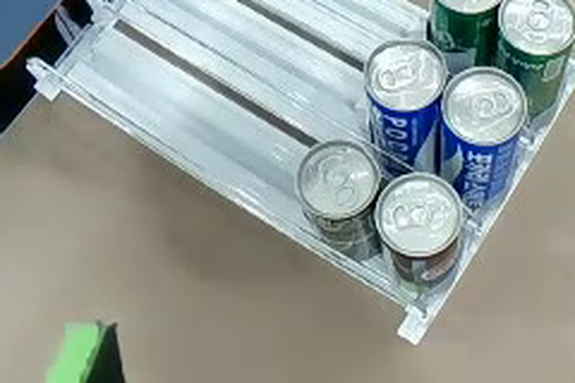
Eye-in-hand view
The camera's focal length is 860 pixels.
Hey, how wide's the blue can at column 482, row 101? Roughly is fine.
To fit around the blue can at column 482, row 101, the fingers should spread 46 mm.
